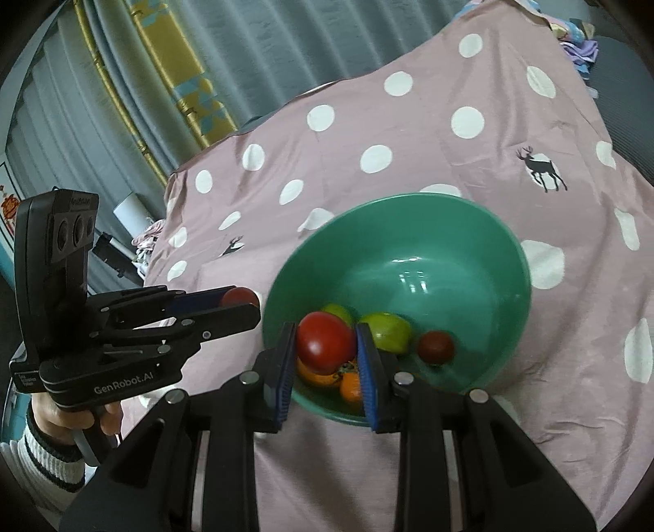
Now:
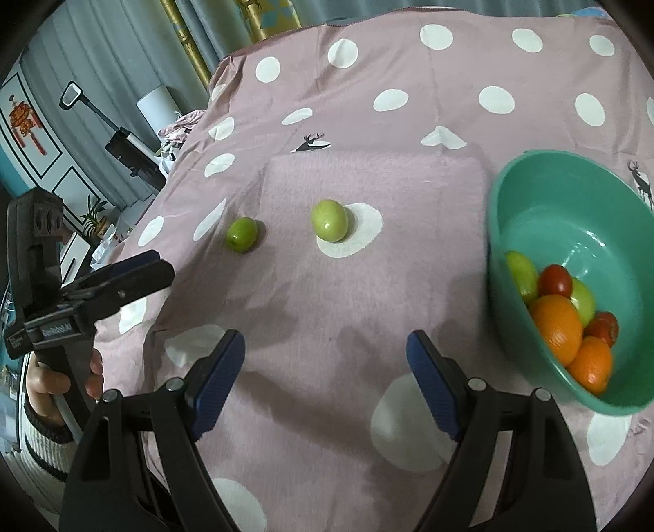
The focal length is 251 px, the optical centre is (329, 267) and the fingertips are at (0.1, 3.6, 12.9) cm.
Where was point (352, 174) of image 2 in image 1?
[248, 270]
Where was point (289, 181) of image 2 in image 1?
[211, 282]
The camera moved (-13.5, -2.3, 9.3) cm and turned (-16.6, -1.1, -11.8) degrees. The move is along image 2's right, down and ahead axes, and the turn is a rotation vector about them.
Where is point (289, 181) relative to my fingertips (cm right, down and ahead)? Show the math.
In image 1: (211, 282)
Lens distortion: too large to triangulate
Estimated depth ≈ 30.7 cm
Right of the camera ≈ -5.1 cm
Down from the camera ≈ -11.1 cm
From the fingertips = (right, down, depth) − fingertips = (-5.1, -11.1, 30.7) − (0.1, 3.6, 12.9) = (-5.2, -14.7, 17.8) cm
Between the fingers? no
